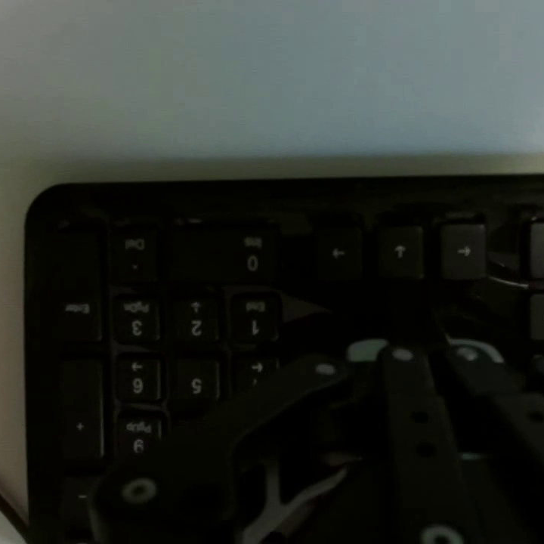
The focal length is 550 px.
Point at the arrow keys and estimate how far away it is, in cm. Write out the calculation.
Pixel: (400, 252)
Edge pixels: (400, 226), (400, 277)
Apparent size = 277 - 226 = 51 px
Real size ≈ 1.6 cm
Distance = focal length × real size / apparent size = 550 × 1.6 / 51 = 17.3 cm
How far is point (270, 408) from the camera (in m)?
0.107
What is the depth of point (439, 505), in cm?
7.4
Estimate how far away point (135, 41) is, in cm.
18.6
